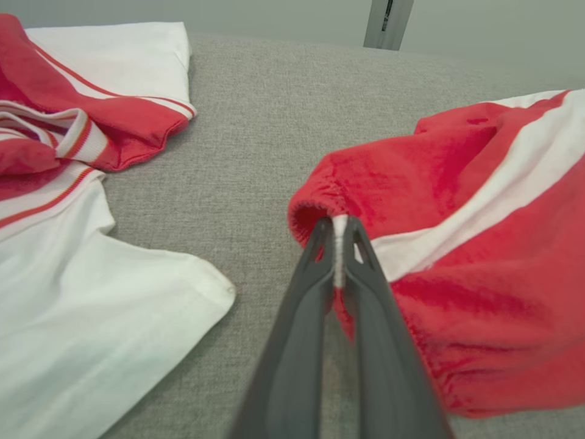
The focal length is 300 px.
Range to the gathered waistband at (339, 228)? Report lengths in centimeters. 9.5 centimeters.
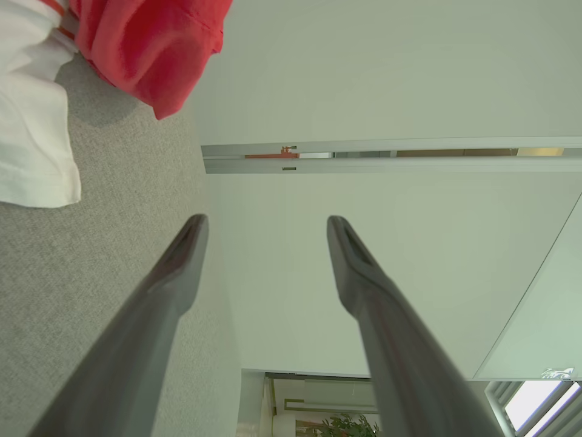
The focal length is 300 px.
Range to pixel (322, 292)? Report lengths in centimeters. 103.4 centimeters.
